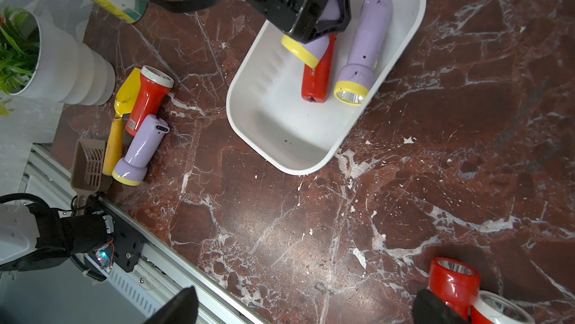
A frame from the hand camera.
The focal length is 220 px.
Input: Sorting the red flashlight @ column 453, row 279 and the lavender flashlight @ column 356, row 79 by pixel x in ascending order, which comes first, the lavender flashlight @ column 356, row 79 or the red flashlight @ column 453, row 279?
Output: The lavender flashlight
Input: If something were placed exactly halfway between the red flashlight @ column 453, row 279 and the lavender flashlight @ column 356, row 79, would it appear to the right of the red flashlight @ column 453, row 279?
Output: No
